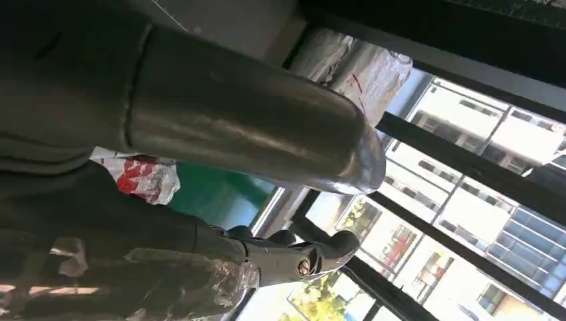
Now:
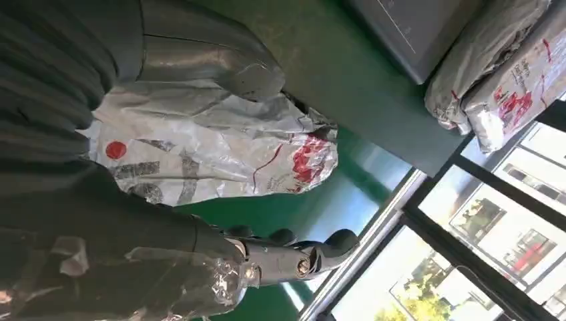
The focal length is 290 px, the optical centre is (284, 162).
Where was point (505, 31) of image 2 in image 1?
[320, 64]
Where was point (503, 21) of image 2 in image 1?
[317, 56]
